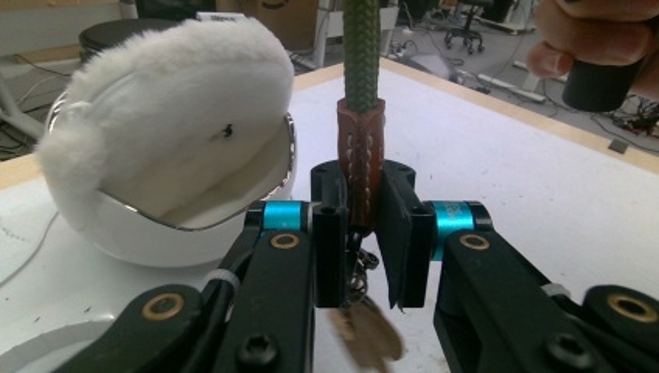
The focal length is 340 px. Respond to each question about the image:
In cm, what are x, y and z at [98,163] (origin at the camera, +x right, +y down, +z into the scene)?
(-9.1, -0.9, 13.2)

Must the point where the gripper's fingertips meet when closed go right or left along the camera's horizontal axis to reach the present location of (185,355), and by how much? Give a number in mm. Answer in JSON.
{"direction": "left", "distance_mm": 32}

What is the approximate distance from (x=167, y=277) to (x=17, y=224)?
12.7 centimetres

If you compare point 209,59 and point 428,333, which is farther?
point 428,333

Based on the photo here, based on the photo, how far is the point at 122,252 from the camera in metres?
0.174

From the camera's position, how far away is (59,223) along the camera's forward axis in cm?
22.8

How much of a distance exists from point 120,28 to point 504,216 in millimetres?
1101

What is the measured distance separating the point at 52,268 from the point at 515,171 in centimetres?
41.7

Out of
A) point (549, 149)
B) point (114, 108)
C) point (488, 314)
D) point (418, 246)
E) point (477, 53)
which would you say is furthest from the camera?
point (477, 53)

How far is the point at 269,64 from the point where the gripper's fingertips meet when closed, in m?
0.094

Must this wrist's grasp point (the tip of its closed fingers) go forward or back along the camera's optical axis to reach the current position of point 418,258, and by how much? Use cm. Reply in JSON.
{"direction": "back", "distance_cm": 3.1}

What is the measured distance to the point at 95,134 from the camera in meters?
0.129

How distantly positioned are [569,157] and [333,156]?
30.1cm

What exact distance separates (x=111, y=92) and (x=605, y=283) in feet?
1.135

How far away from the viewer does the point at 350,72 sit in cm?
9.1

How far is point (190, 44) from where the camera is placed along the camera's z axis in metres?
0.137

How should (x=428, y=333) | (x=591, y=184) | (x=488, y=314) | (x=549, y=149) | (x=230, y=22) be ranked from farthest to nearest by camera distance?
1. (x=549, y=149)
2. (x=591, y=184)
3. (x=428, y=333)
4. (x=230, y=22)
5. (x=488, y=314)

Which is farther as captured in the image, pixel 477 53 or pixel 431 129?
pixel 477 53

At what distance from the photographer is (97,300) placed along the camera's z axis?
0.187 meters

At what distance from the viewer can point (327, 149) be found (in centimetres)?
36.3

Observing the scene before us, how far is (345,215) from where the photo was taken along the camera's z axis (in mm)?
84

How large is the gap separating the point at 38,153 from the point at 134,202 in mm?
52

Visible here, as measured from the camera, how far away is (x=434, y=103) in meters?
0.497

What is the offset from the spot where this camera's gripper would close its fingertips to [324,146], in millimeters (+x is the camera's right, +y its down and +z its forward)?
(-16, -51, 254)

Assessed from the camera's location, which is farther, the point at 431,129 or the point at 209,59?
the point at 431,129

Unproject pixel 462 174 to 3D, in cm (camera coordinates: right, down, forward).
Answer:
(14.1, -1.3, 35.8)

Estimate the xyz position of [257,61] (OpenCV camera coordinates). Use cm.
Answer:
(-3.4, -5.9, 15.7)
